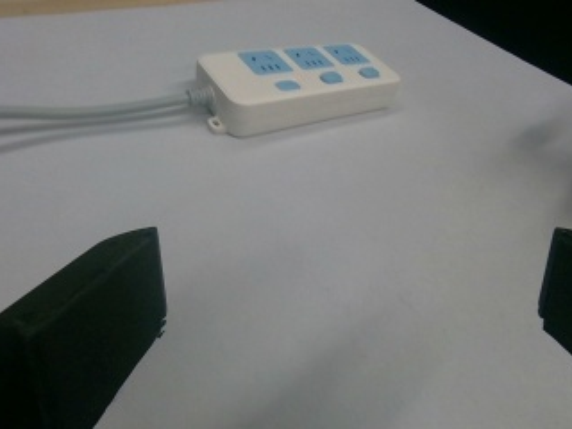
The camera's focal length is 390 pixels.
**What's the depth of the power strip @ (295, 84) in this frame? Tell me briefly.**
I'd say 28.9 centimetres.

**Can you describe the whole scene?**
A white power strip with light blue sockets and buttons lies on a pale, mostly bare surface, with its cord running off to the left. Dark gripper jaws show at the lower left and right edges of the view.

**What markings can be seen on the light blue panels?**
Each panel has a group of small, dark, slot-shaped holes.

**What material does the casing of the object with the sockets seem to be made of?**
Hard plastic

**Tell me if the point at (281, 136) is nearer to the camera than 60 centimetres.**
Yes

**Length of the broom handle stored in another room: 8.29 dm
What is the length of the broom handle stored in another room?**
8.29 dm

